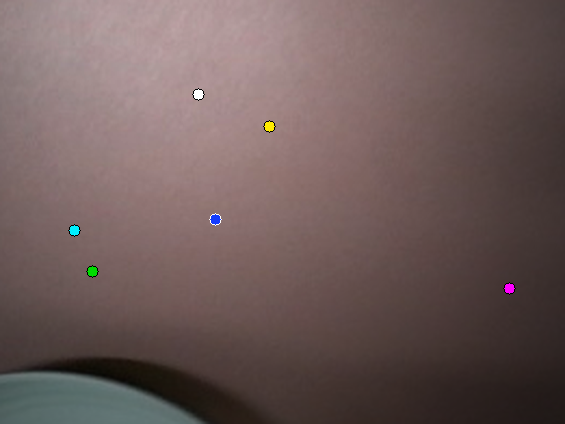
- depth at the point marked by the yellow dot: 29.1 cm
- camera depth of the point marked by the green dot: 30.9 cm
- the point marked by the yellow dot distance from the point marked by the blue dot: 3.8 cm
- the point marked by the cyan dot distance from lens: 30.8 cm
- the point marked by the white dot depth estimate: 29.3 cm
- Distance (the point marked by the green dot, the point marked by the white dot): 7.6 cm
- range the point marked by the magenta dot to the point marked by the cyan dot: 15.6 cm
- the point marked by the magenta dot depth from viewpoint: 28.6 cm
